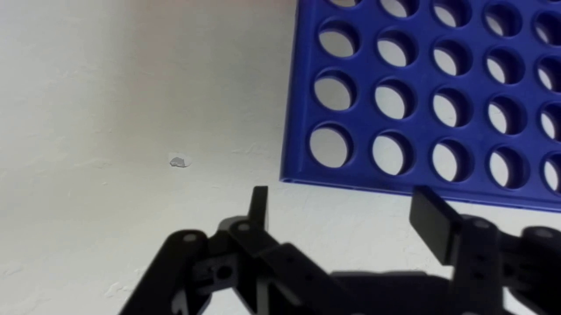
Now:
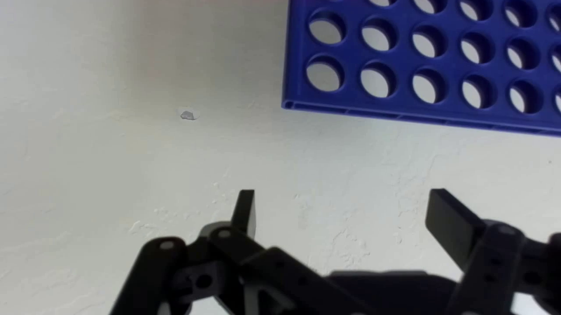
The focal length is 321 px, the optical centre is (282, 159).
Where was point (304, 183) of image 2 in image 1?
[303, 239]
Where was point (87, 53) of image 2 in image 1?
[70, 91]
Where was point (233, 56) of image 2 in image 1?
[231, 97]
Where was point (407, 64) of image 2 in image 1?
[426, 135]
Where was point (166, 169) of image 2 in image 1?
[150, 223]
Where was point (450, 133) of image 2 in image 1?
hidden
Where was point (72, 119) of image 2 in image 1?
[48, 165]
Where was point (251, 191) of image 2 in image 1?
on the gripper
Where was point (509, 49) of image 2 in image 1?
[541, 114]
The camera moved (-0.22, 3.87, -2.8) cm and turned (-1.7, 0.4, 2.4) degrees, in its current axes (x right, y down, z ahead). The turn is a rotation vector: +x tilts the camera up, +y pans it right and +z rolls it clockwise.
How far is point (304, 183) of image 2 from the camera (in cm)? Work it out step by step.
Same point in image 1: (303, 239)
Lens distortion: small
With the camera's turn undone = (303, 239) rotated by (1.7, -0.4, -2.4) degrees = (304, 228)
Disparity in y = 228 - 183 = 45 px
Pixels from centre = 228 - 159 = 69 px
Depth = (focal length * move down - pixels from centre * move ahead) / disparity = (321 * 3.87 - 69 * (-2.8)) / 45 = (1242.27 - (-193.2)) / 45 = 1435.47 / 45 = 31.9 cm
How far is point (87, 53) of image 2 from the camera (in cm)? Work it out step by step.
Same point in image 1: (70, 91)
Lens distortion: small
With the camera's turn undone = (70, 91) rotated by (1.7, -0.4, -2.4) degrees = (63, 90)
Disparity in y = 90 - 53 = 37 px
Pixels from centre = 90 - 159 = -69 px
Depth = (focal length * move down - pixels from centre * move ahead) / disparity = (321 * 3.87 - (-69) * (-2.8)) / 37 = (1242.27 - 193.2) / 37 = 1049.07 / 37 = 28.4 cm
